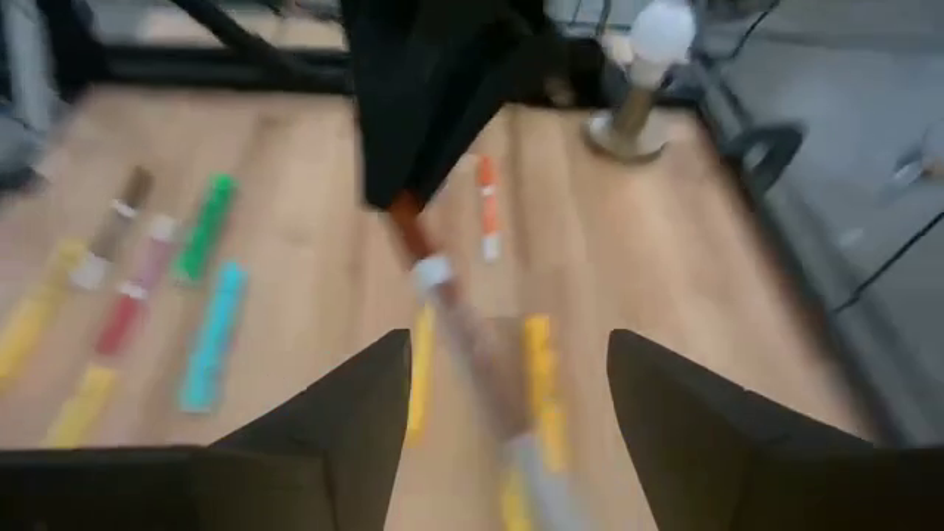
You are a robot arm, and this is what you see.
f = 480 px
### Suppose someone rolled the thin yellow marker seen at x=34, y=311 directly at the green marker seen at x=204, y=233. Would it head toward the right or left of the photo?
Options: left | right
right

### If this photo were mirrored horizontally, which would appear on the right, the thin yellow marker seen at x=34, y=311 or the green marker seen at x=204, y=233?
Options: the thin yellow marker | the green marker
the thin yellow marker

